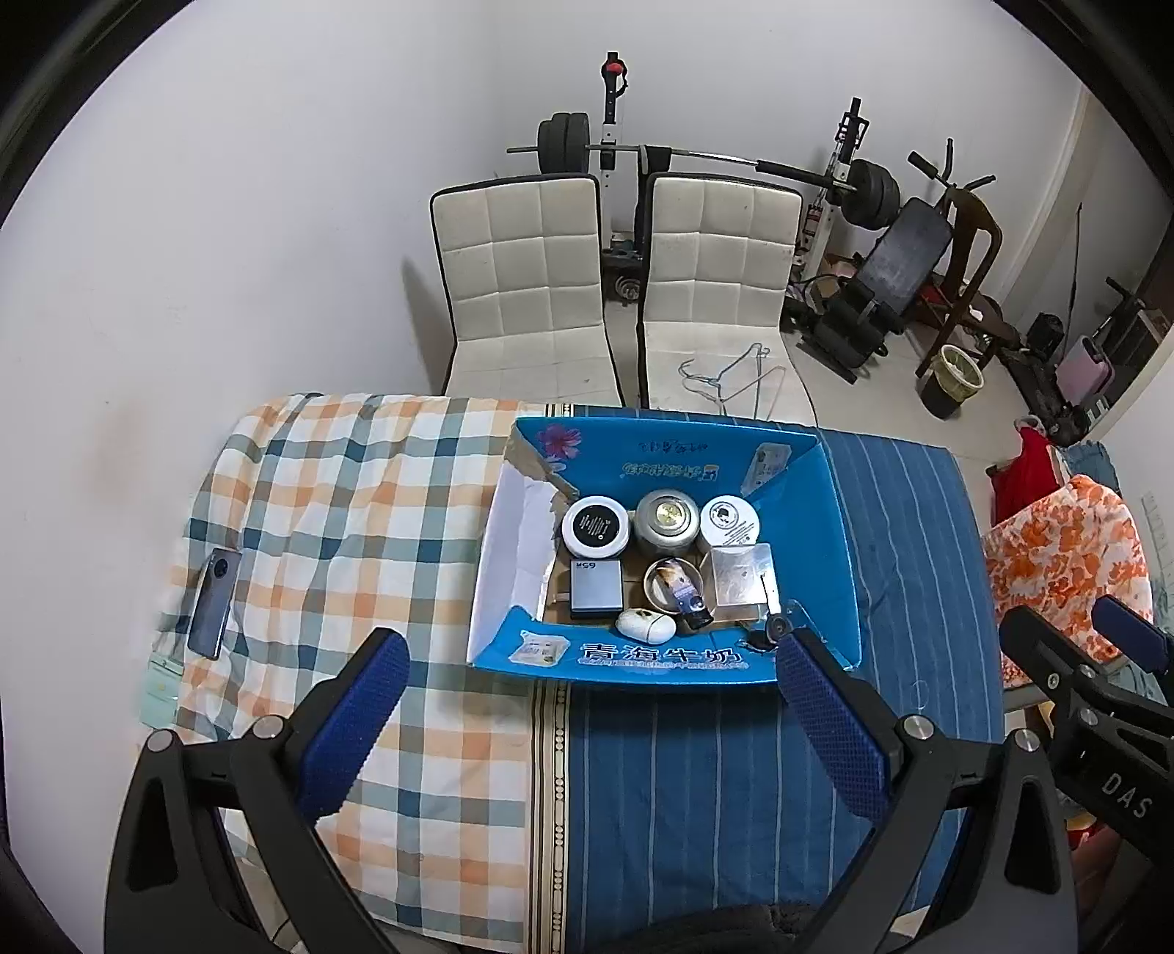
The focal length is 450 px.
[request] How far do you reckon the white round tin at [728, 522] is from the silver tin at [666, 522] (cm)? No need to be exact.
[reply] 7 centimetres
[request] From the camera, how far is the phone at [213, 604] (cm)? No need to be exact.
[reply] 45 centimetres
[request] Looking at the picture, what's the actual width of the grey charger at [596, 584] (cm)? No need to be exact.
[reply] 5 centimetres
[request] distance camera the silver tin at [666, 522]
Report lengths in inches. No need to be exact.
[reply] 18 inches
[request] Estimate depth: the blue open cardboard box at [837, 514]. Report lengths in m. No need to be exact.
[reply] 0.40 metres
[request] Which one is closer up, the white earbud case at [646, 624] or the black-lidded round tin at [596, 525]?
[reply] the white earbud case
